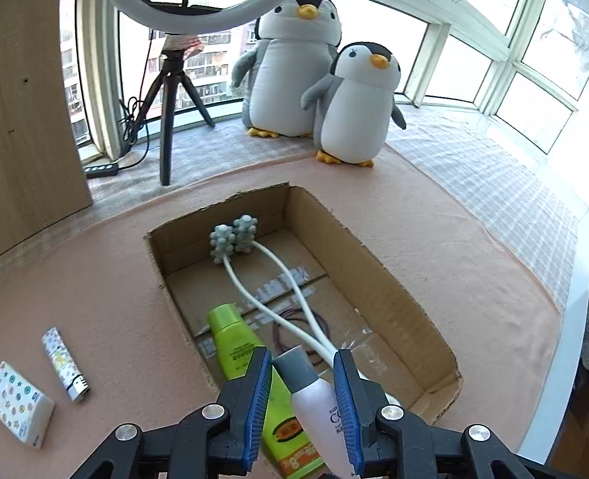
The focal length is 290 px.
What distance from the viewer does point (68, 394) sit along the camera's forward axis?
0.18 meters

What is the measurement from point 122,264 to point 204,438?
283mm

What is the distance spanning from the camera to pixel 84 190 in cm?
32.7

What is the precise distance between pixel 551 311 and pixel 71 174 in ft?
2.50

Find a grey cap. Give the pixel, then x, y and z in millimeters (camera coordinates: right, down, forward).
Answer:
(296,368), at (1, 53, 113)

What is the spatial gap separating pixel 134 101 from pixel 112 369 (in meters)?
0.38

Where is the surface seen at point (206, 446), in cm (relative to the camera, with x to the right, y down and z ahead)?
(-2.3, 5.1, 5.7)

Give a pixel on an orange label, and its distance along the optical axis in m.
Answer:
(298,461), 0.174 m

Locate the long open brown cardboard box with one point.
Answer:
(397, 291)

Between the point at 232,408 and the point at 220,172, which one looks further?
the point at 220,172

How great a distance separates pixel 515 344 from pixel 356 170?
0.37 meters

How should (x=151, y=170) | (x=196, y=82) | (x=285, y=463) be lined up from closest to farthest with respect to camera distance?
1. (x=285, y=463)
2. (x=151, y=170)
3. (x=196, y=82)

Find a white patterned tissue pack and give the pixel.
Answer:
[18, 404]

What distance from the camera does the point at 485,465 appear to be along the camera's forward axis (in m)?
0.04

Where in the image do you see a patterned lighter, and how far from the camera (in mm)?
[65, 366], 189 mm

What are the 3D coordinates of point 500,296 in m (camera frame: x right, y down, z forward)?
(0.297, 0.072, 0.341)

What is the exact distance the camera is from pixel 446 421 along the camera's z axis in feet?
0.71

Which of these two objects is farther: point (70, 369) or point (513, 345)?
point (513, 345)

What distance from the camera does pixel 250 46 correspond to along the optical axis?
457mm

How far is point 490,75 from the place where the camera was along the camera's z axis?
106.6 centimetres

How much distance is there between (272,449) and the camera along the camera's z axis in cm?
17.7

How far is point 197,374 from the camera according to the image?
223 mm

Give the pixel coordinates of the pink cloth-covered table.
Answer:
(39, 283)
